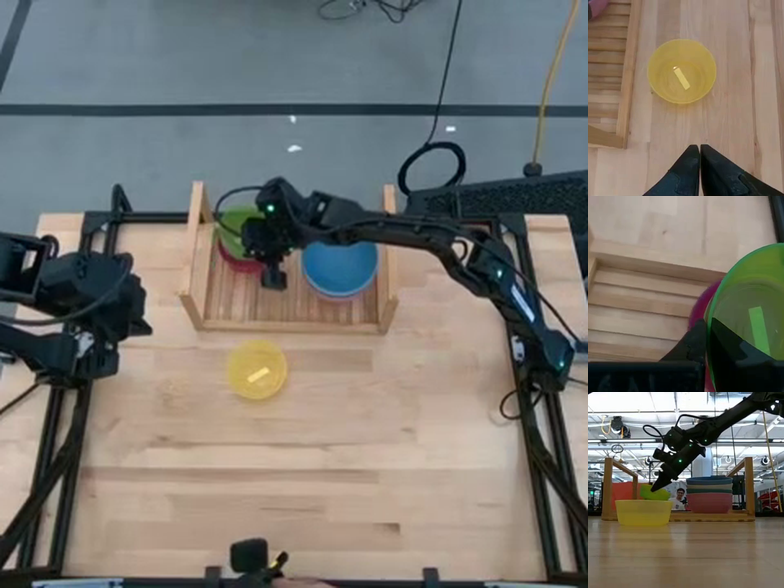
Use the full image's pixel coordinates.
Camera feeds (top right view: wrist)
- need width of the yellow bowl at pixel (683, 71)
Answer in a sentence.
- I'd put it at 12.1 centimetres.
- From this vantage point, how far off is the yellow bowl at pixel (683, 71)? Tell me briefly.
- About 40.1 centimetres.
